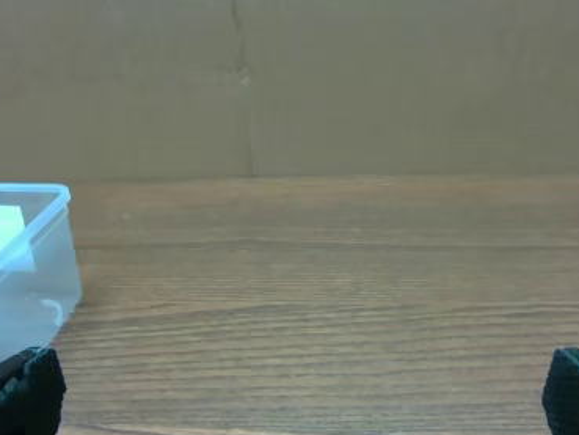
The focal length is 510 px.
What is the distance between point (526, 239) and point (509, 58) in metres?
0.206

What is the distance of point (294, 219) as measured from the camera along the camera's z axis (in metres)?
0.539

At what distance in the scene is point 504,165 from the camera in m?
0.601

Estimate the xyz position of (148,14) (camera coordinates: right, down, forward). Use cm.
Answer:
(-15.7, -22.6, 55.7)

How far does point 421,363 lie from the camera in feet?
1.147

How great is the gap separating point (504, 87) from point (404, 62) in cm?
11.6

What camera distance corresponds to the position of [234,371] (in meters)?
0.354

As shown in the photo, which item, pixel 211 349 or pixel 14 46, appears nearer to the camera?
pixel 211 349

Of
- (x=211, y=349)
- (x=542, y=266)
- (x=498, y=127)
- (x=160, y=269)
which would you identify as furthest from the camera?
(x=498, y=127)

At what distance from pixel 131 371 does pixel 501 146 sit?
466 millimetres

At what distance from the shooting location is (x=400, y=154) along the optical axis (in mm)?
607

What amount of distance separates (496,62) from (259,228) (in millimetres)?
316

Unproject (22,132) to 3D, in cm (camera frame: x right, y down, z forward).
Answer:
(-33.7, -10.7, 64.1)

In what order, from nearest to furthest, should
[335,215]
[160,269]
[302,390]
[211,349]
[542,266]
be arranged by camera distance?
[302,390], [211,349], [542,266], [160,269], [335,215]

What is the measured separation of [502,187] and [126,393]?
443mm

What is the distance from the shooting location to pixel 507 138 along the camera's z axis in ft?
1.919

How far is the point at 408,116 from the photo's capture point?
58.4 centimetres

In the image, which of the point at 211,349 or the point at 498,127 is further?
the point at 498,127

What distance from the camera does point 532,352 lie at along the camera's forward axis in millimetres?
349

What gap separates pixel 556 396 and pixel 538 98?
1.791 ft

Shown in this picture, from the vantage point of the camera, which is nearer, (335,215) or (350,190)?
(335,215)

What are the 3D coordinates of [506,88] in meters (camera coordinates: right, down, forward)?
(0.242, -0.144, 0.558)

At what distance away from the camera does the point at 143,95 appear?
0.602 m
